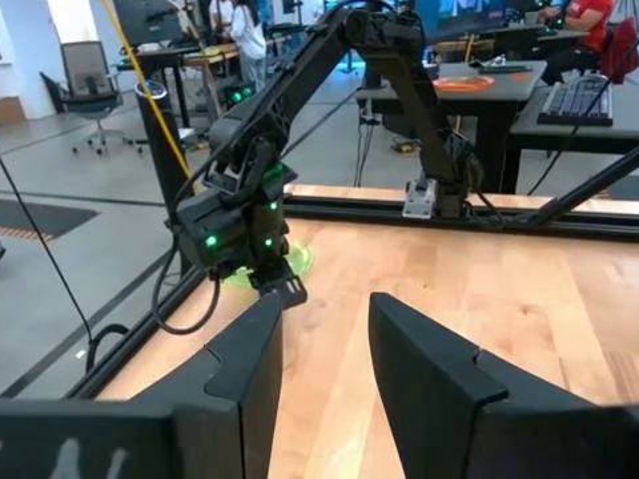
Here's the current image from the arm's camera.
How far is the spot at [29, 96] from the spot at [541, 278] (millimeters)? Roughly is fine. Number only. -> 6987
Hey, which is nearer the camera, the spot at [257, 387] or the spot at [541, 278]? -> spot at [257, 387]
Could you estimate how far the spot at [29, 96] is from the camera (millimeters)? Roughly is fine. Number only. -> 5697
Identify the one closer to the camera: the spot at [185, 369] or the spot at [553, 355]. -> spot at [185, 369]
